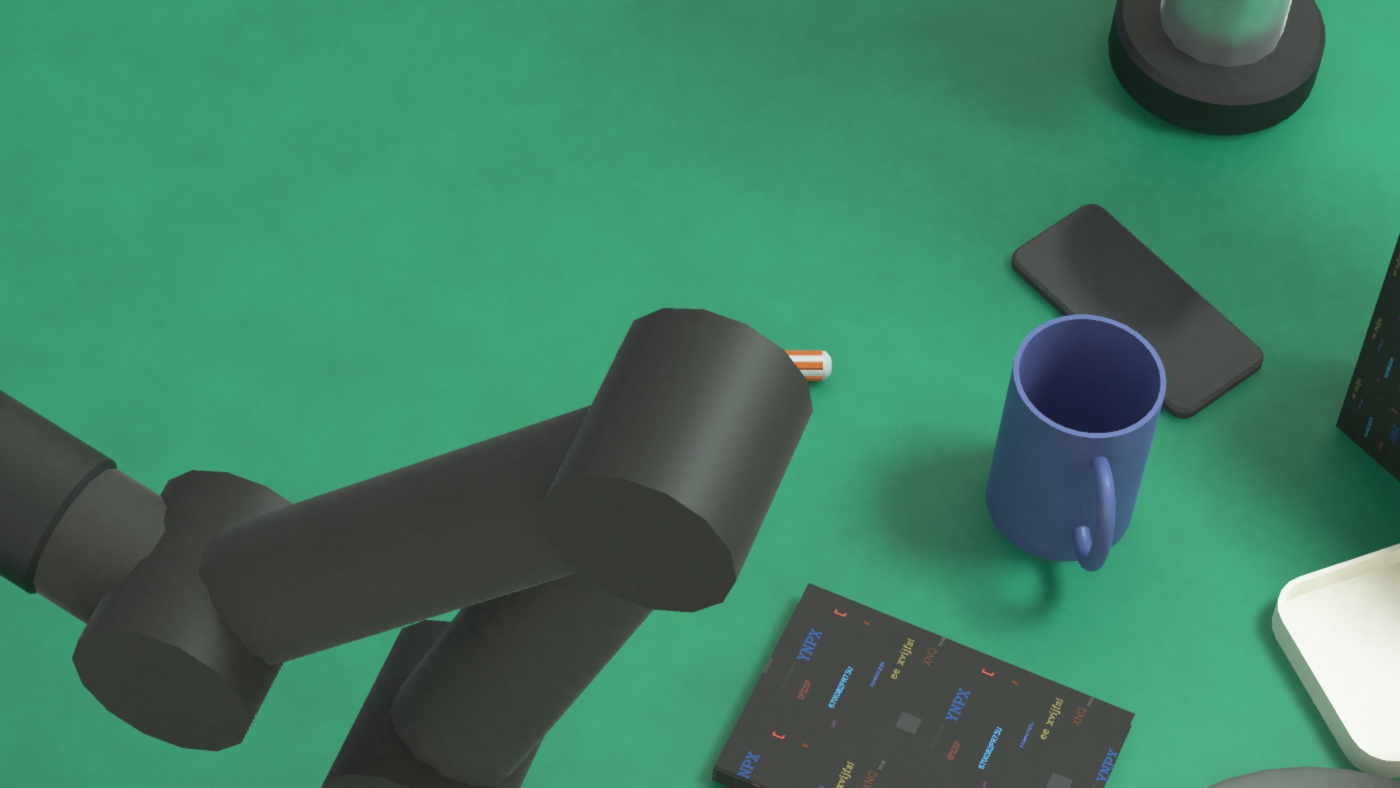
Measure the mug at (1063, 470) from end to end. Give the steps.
Actual span ≈ 13.6 cm
Endpoints: (1040, 557), (1105, 318)
Apparent span = sqrt((1105 - 1040)^2 + (557 - 318)^2) = 248 px
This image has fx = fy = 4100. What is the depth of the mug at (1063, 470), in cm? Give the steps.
Depth = focal length * actual span / apparent span = 4100 * 13.6 / 248 = 224.8 cm
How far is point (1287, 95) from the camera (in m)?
2.370
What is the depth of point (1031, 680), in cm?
213.7
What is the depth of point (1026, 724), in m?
2.121
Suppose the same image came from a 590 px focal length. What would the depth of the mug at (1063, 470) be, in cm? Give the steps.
Depth = focal length * actual span / apparent span = 590 * 13.6 / 248 = 32.4 cm
